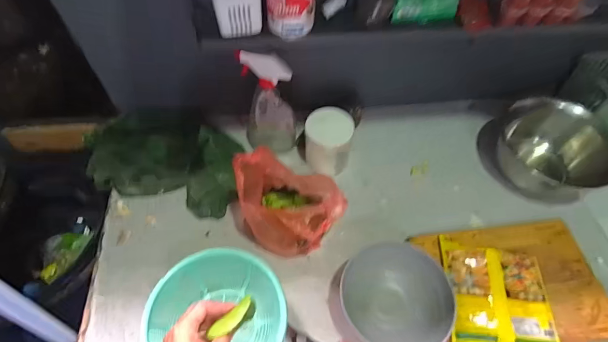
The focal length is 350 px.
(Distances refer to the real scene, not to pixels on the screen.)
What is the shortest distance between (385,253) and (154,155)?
0.479 m

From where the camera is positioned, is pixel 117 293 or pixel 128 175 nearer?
pixel 117 293

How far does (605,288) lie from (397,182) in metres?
0.378

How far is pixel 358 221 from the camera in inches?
25.57

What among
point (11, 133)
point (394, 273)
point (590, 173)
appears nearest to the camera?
point (394, 273)

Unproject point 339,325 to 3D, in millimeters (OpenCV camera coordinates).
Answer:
(55, 239, 541)

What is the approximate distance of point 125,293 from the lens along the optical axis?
565 mm

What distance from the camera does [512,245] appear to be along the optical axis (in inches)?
24.11

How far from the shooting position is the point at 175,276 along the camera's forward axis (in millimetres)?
509

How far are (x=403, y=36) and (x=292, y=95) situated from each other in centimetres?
27.2

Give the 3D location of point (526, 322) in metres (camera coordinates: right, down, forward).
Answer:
(0.332, 0.225, 0.522)

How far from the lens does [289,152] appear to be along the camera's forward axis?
0.767 metres

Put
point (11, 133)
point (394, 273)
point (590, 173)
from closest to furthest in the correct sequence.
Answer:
point (394, 273), point (590, 173), point (11, 133)

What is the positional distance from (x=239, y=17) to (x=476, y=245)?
523 mm

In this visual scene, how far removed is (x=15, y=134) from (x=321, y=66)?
67.0 centimetres

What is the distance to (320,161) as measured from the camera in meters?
0.695

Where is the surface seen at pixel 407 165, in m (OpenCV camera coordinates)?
(0.210, -0.012, 0.711)

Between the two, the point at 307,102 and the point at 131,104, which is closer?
the point at 131,104

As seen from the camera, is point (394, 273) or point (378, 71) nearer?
point (394, 273)

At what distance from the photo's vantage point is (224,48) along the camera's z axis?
716 mm

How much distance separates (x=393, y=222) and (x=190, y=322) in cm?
40.5

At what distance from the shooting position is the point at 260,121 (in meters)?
0.720

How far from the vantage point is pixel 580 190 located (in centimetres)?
65.8
